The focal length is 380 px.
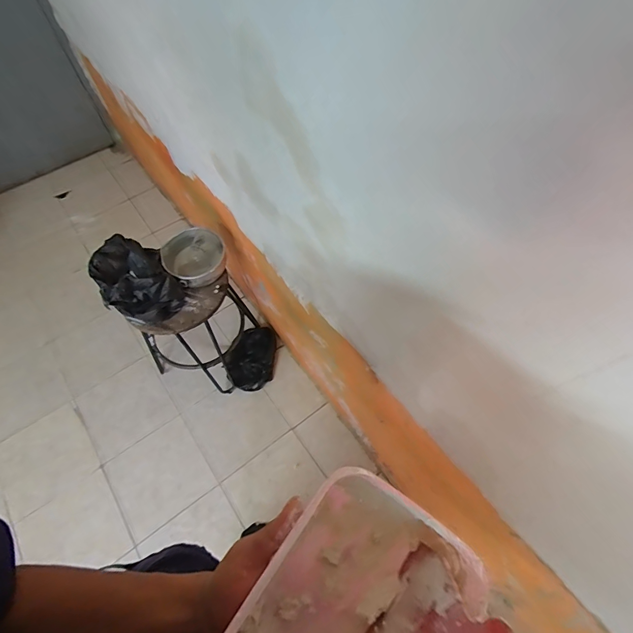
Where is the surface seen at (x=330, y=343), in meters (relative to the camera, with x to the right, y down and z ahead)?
(0.036, 0.069, 0.983)

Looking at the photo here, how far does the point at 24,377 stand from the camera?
1.557 meters

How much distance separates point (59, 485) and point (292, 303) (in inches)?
41.61

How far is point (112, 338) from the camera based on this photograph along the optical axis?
163.3cm

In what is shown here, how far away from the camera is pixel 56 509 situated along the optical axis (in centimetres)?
130.4

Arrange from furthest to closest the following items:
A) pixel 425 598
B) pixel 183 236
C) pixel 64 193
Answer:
pixel 64 193
pixel 183 236
pixel 425 598

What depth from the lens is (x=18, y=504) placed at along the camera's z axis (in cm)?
129.2

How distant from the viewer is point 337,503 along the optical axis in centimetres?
28.9

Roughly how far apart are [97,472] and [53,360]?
563 mm

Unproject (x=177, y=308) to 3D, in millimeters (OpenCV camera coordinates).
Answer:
(-408, -23, 1113)

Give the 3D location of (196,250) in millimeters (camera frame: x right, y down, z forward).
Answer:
(-371, -205, 1178)

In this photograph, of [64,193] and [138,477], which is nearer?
[138,477]

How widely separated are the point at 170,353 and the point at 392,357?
116.8 centimetres

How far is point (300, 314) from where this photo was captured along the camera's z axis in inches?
43.57

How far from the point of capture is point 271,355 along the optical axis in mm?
1503

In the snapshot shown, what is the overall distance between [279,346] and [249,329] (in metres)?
0.139

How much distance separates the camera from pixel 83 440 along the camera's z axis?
1384 millimetres

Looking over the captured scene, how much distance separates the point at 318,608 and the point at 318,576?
0.068 feet

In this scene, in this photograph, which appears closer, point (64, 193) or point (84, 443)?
point (84, 443)

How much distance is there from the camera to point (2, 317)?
1661 mm

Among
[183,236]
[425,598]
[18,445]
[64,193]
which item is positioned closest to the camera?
[425,598]

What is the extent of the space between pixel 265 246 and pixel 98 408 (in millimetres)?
989

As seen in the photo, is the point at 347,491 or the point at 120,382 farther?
the point at 120,382
